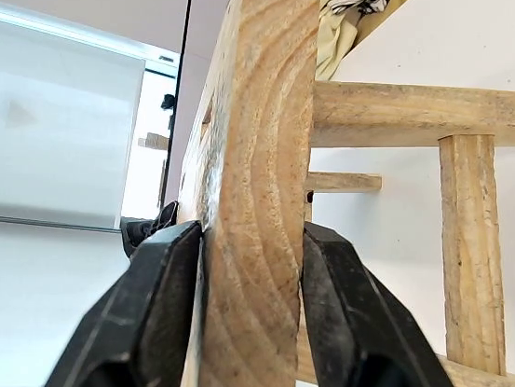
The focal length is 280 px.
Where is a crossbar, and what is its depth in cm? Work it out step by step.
Pixel: (471, 256)
Edges: (467, 136), (476, 369)
Apparent size = sqrt((476 - 467)^2 + (369 - 136)^2) = 233 px
True size ≈ 9.0 cm
Distance from the camera = focal length * true size / apparent size = 280 * 9.0 / 233 = 10.8 cm
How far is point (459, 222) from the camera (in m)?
0.112
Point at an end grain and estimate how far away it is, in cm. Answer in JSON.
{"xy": [256, 219], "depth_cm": 8.1}
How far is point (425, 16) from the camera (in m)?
0.292
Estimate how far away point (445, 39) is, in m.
0.268
